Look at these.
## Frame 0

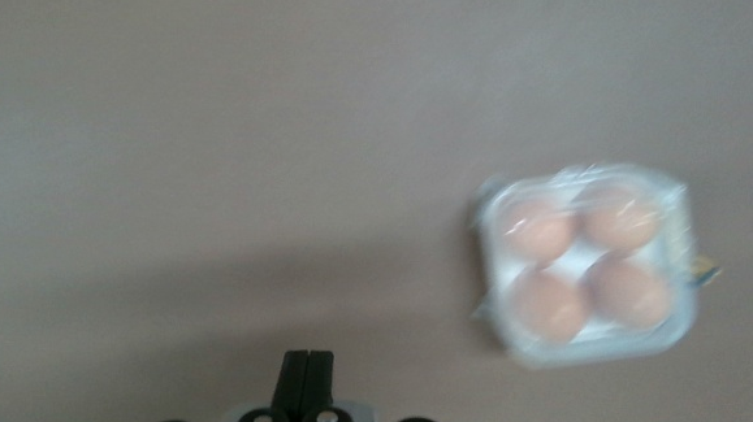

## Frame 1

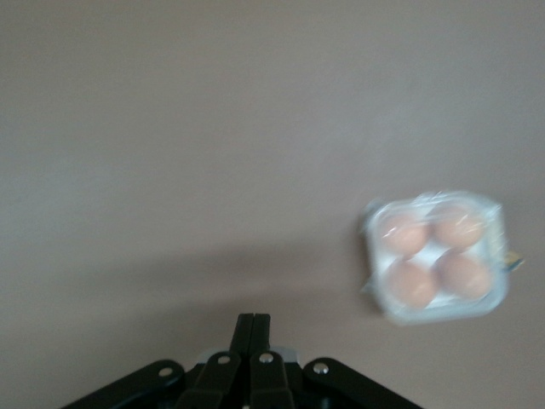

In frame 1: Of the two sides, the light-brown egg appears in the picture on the right.
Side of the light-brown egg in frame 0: right.
